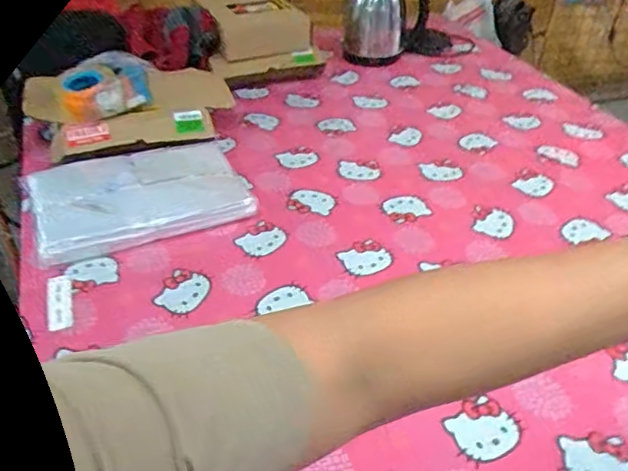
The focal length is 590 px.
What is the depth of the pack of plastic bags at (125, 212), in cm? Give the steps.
Opposite edges: (35, 230), (245, 183)
Actual span: about 36.0 cm
Apparent span = sqrt((245 - 35)^2 + (230 - 183)^2) = 215 px
Depth = focal length * actual span / apparent span = 590 * 36.0 / 215 = 98.8 cm
